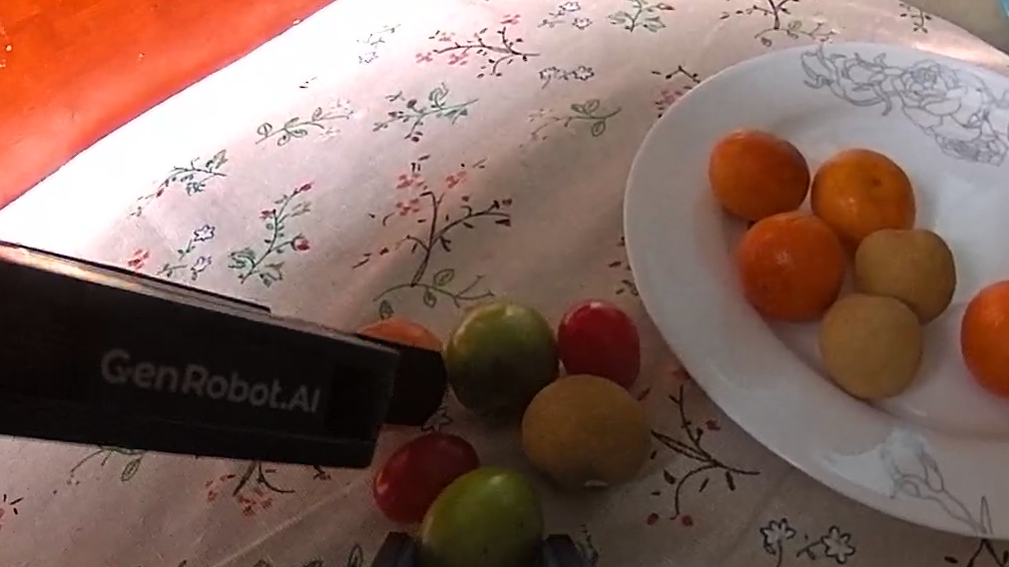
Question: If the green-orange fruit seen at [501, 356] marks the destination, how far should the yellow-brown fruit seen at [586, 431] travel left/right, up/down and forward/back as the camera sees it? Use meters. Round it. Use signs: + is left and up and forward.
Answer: (0.02, 0.02, 0.01)

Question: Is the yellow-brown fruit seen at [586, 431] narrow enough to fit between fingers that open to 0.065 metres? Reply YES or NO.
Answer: YES

